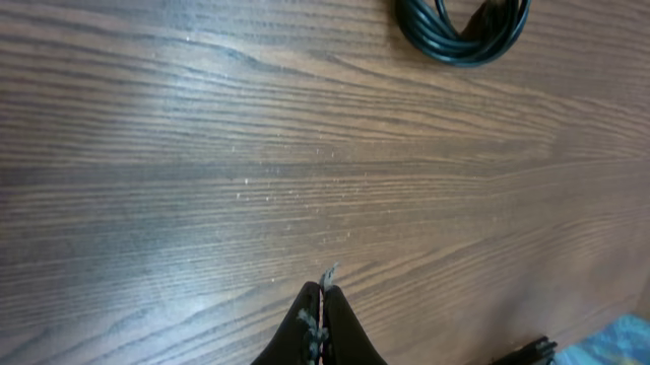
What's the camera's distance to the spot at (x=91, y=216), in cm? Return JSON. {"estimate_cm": 17.6}
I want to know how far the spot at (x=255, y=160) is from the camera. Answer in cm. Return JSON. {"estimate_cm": 21.3}
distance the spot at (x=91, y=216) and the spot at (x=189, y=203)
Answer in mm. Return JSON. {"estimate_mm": 50}
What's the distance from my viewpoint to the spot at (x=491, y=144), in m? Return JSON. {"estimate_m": 0.326}
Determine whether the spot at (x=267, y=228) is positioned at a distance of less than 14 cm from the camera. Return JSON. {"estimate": false}
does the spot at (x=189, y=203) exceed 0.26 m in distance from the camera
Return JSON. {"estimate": false}
